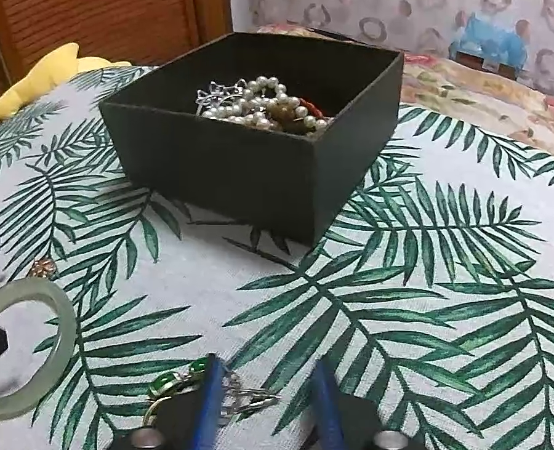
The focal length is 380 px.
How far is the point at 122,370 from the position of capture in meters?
0.131

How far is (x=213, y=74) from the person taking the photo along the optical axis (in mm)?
252

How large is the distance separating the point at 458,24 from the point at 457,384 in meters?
1.999

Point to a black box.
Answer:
(264, 173)

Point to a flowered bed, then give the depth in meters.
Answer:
(505, 96), 0.982 meters

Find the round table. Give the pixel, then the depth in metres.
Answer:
(455, 321), 0.138 metres

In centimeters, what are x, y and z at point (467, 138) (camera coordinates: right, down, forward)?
(13.3, -6.4, 23.8)

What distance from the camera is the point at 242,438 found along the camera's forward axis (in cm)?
11.1

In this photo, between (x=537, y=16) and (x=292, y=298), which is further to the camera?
(x=537, y=16)

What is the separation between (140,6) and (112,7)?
11.3 cm

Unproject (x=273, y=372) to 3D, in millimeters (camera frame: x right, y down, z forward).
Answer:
(-1, 53, 129)

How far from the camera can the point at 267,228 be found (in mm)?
177

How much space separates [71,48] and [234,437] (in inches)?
30.92

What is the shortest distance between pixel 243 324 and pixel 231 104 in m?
0.152

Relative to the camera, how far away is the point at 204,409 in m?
0.089

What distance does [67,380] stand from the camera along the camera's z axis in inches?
5.04

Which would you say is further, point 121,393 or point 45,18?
point 45,18

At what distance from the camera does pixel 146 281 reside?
164 millimetres

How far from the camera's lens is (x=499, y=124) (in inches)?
33.75

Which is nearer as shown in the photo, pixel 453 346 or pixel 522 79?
pixel 453 346

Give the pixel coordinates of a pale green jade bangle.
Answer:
(58, 357)
